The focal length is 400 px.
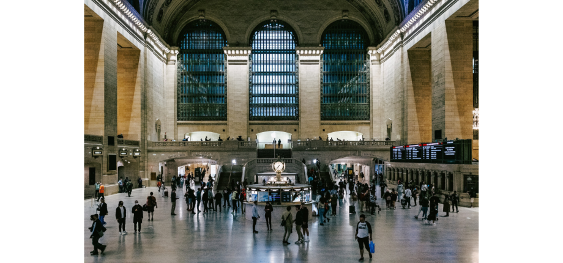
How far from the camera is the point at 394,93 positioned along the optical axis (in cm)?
3662

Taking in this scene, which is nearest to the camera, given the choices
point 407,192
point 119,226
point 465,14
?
point 119,226

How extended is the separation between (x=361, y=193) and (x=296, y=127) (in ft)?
81.5

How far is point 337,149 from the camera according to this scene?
33.5 metres

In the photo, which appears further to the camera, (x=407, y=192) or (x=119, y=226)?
(x=407, y=192)

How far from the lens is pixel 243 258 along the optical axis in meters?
9.74

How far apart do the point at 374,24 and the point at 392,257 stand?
35400 millimetres

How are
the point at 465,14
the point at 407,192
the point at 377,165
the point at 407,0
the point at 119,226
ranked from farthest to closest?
the point at 377,165, the point at 407,0, the point at 465,14, the point at 407,192, the point at 119,226

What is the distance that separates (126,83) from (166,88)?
8.88 meters

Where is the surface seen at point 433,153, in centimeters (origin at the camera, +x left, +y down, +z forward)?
(-881, 129, 2314)

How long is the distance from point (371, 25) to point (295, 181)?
2163 cm

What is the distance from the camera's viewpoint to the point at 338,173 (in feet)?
168

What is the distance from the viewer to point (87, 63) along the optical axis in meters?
25.4

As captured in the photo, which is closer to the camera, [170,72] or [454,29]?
[454,29]

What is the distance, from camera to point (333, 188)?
2186cm

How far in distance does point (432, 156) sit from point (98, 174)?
67.0ft

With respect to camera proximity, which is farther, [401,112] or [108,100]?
[401,112]

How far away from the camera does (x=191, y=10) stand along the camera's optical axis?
41312 mm

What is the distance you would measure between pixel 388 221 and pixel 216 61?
31.4 meters

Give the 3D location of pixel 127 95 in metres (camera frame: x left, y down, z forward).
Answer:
(12.68, -3.00, 32.91)

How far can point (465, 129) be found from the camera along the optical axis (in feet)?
83.8

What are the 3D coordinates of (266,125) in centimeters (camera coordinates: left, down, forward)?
(160, -62, 4253)

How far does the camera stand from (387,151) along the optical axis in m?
34.2
